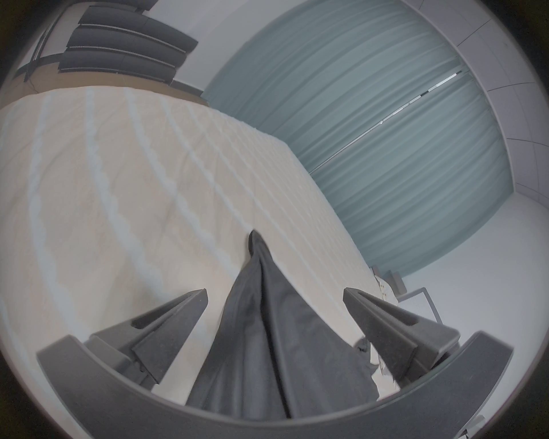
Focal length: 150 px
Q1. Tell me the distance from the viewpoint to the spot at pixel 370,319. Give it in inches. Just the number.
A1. 2

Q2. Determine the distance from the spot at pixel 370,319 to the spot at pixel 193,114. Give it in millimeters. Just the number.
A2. 438

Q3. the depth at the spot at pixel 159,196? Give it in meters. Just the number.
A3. 0.14

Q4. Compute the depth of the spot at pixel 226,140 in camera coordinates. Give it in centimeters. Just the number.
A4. 34

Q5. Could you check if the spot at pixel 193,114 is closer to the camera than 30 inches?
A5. Yes.

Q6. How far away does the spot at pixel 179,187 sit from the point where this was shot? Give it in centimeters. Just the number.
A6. 17

